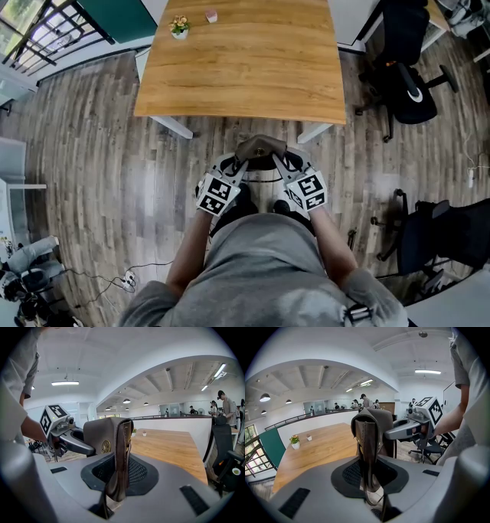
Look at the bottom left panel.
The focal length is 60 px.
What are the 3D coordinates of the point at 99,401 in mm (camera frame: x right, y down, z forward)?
(-1437, -1363, 3330)

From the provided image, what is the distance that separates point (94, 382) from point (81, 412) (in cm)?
243.3

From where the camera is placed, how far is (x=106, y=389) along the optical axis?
8.533 feet

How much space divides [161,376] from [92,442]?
529.4 cm

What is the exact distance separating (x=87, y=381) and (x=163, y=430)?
446.3 cm

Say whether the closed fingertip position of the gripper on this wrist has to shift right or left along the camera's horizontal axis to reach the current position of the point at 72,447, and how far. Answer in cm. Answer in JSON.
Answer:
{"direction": "left", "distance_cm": 12.8}

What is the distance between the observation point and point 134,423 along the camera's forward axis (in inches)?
63.53

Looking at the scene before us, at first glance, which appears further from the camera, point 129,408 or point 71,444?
point 129,408

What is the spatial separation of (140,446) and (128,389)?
16.728 feet

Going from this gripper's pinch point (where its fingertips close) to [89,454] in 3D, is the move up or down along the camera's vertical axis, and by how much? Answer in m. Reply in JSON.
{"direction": "down", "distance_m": 0.029}

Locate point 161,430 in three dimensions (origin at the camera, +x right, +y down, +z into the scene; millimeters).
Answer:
(787, 139, 1038)

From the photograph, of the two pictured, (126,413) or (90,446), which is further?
(126,413)

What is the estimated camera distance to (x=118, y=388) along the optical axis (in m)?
1.991

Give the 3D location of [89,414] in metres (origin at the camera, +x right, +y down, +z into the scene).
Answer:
(-2.679, -0.750, 4.285)

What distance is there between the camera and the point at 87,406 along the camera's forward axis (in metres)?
3.875

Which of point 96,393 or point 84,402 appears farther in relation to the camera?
point 96,393

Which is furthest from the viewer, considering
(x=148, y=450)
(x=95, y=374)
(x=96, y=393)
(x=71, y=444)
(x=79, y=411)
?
(x=96, y=393)

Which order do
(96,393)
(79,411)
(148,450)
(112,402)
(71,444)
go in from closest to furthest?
(71,444) < (148,450) < (79,411) < (96,393) < (112,402)

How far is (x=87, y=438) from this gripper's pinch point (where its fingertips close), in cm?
9.8

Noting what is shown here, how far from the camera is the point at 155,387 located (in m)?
4.411

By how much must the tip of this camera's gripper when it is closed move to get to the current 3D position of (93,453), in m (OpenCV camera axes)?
(-0.068, 0.025, 0.024)

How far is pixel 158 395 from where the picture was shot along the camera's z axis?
17.122ft

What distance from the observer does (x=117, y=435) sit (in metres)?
0.095

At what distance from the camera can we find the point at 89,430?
13.7cm

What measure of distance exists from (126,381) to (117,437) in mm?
2074

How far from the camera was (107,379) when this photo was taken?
2386 millimetres

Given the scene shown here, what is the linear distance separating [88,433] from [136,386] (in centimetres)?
535.8
